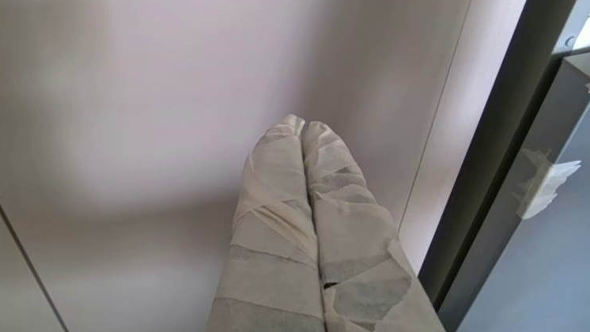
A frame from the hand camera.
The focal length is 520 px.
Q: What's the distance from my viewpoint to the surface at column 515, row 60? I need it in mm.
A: Approx. 582mm.
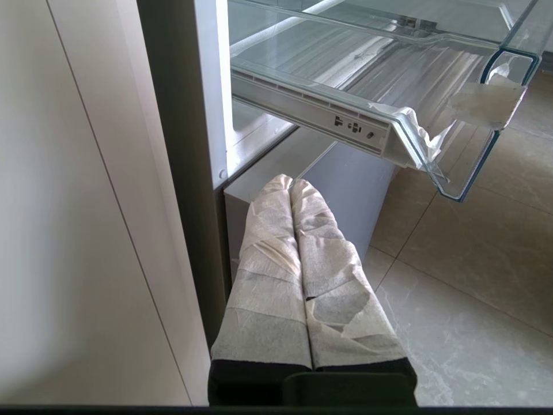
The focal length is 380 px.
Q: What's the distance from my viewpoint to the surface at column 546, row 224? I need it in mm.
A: Approx. 1522mm.
